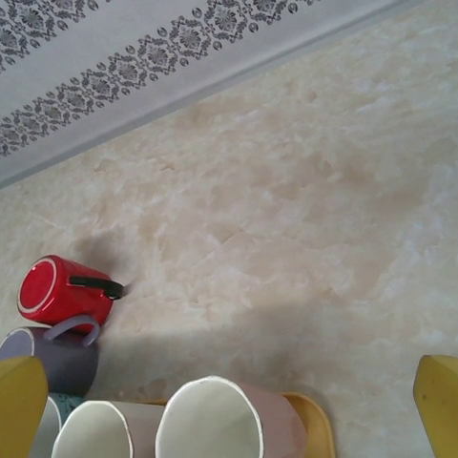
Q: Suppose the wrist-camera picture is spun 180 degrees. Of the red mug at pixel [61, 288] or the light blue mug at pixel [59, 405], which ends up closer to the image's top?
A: the light blue mug
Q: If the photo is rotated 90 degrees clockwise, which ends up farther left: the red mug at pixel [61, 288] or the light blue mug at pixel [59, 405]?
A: the light blue mug
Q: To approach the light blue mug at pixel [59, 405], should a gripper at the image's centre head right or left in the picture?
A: left
